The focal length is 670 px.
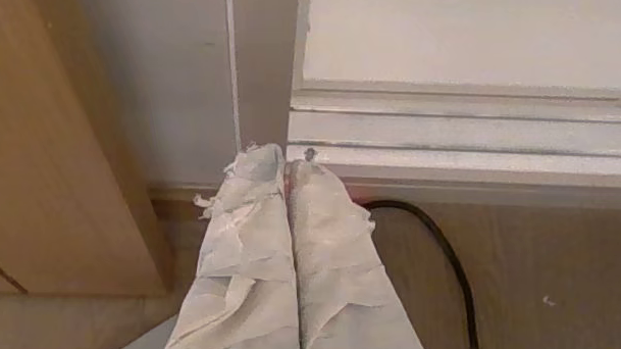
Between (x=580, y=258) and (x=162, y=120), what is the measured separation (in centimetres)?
49.0

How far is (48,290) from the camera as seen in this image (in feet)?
2.195

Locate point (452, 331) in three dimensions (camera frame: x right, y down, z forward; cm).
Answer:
(14.7, 16.7, 72.9)

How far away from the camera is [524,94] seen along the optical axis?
78.1 cm

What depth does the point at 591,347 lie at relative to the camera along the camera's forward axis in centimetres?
73.7

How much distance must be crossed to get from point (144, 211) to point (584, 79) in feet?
1.714

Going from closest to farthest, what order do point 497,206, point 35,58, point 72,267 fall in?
point 35,58
point 72,267
point 497,206

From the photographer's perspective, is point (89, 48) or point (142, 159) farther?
point (142, 159)

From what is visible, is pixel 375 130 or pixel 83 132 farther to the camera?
pixel 375 130

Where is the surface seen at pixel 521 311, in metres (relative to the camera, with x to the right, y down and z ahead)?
(0.222, 0.148, 0.748)

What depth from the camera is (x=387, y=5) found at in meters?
0.815

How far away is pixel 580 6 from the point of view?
0.834 m

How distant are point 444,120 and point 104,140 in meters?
0.456

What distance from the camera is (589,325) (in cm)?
74.8

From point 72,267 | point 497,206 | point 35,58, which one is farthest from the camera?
point 497,206

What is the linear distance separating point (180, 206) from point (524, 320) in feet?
1.283

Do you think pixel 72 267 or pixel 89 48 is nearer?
pixel 89 48

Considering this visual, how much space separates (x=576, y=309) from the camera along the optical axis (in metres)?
0.754

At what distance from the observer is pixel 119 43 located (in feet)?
1.572

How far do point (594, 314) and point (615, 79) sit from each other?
260 millimetres

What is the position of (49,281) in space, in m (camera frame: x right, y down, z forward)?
(-0.263, 0.107, 0.637)

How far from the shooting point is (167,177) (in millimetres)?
687

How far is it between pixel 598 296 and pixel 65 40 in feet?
2.132
